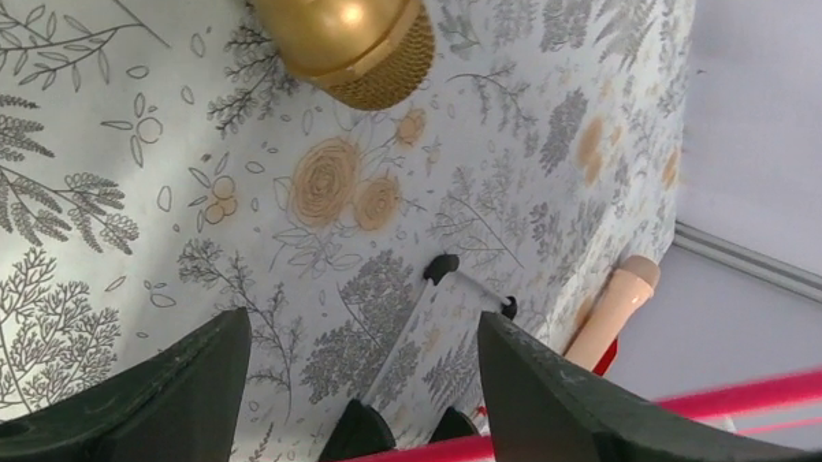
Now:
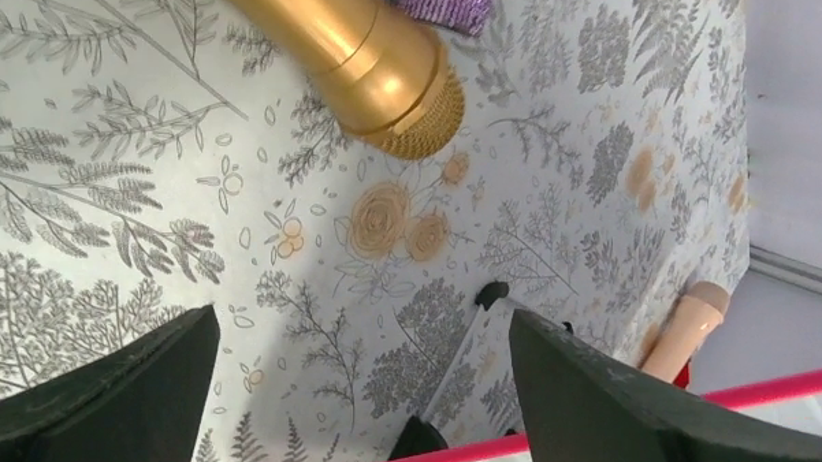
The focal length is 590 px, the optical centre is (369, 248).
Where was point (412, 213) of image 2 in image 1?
[362, 176]
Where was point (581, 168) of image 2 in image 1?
[537, 134]
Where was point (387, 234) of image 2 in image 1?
[334, 199]
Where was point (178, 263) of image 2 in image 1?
[77, 228]
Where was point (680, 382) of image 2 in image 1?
[610, 355]
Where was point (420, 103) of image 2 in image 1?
[387, 38]
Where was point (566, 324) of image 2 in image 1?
[511, 299]
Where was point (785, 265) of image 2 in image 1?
[703, 240]
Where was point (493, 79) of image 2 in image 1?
[456, 27]
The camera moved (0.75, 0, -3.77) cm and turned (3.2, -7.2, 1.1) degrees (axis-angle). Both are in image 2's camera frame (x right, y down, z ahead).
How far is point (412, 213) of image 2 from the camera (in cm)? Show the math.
Match in image 1: (362, 176)
Lens distortion: small
With the camera's turn undone = (362, 176) rotated by (-3.2, 7.2, -1.1) degrees = (435, 208)
Parallax in x = 435 - 412 = 23 px
Pixels from centre = 435 - 369 = 66 px
Depth = (focal length * move right - pixels from centre * move ahead) / parallax = (590 * 0.75 - 66 * (-3.77)) / 23 = (442.5 - (-248.82)) / 23 = 691.32 / 23 = 30.1 cm
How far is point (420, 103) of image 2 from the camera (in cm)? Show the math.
Match in image 1: (387, 38)
Lens distortion: small
With the camera's turn undone = (387, 38) rotated by (-3.2, 7.2, -1.1) degrees = (457, 71)
Parallax in x = 457 - 420 = 37 px
Pixels from centre = 457 - 369 = 88 px
Depth = (focal length * move right - pixels from centre * move ahead) / parallax = (590 * 0.75 - 88 * (-3.77)) / 37 = (442.5 - (-331.76)) / 37 = 774.26 / 37 = 20.9 cm
